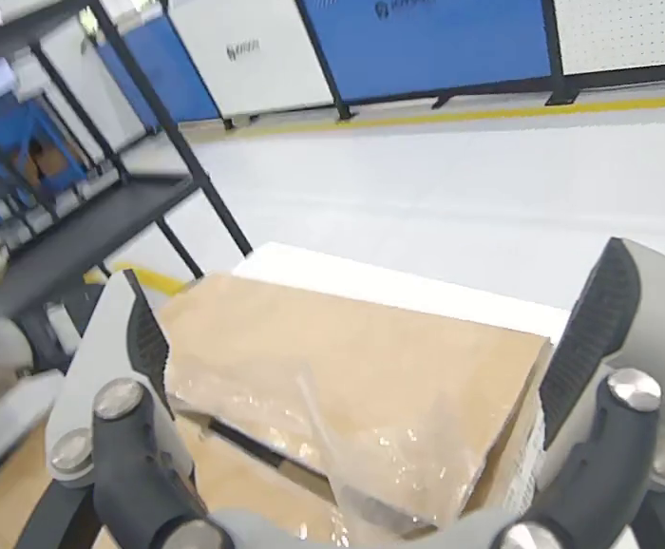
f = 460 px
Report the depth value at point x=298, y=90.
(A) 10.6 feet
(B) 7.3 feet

(A) 10.6 feet

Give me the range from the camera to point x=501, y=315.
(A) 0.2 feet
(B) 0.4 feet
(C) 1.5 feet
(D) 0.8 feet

(C) 1.5 feet

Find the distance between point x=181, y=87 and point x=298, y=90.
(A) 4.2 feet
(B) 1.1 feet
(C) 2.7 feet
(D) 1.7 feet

(A) 4.2 feet

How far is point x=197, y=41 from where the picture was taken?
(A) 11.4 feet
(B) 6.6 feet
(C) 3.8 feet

(A) 11.4 feet

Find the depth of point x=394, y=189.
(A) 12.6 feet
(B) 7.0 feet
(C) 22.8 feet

(B) 7.0 feet

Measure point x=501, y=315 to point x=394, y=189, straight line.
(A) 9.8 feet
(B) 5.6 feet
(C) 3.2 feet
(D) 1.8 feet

(B) 5.6 feet

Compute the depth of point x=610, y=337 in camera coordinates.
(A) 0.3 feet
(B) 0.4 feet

(A) 0.3 feet

